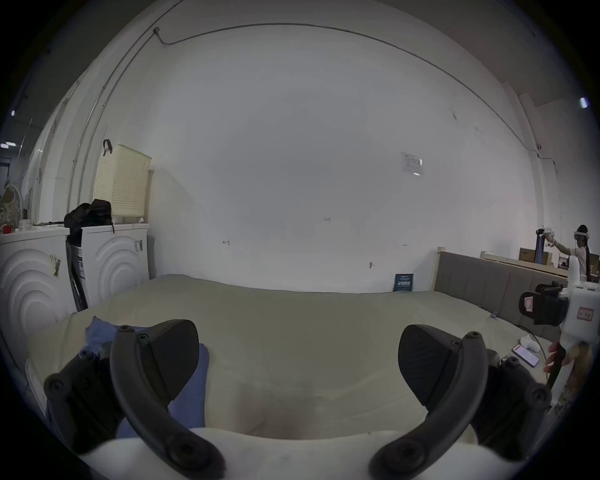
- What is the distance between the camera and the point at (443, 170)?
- 1.149 m
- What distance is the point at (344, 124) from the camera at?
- 1.077 m
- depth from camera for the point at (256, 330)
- 0.590 m
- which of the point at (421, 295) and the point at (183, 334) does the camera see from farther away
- the point at (421, 295)
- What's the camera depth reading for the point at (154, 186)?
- 1.025 m
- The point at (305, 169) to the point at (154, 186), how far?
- 1.138 m
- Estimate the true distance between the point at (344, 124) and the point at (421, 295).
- 1.324 m
